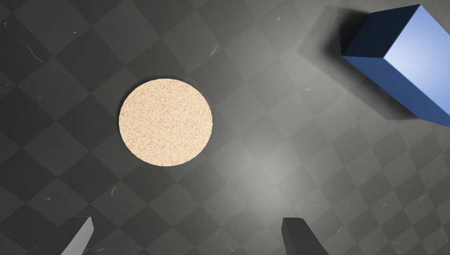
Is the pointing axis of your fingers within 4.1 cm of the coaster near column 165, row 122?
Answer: No.
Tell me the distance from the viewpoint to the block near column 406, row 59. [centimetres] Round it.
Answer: 22 cm from the camera.
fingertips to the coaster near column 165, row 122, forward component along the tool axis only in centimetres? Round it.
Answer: Around 17 cm forward.
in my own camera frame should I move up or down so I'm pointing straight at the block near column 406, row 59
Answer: Shift up, then it points at the block near column 406, row 59.
